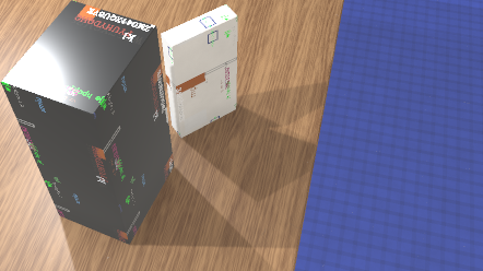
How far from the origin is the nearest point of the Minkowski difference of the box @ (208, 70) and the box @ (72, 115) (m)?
0.043 meters

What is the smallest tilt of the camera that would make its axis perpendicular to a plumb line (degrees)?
54°

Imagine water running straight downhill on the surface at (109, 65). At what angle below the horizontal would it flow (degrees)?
0°

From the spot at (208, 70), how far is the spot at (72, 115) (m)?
0.240 meters

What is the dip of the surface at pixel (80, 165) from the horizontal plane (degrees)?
90°

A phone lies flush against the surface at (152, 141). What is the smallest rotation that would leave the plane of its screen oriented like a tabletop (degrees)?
90°

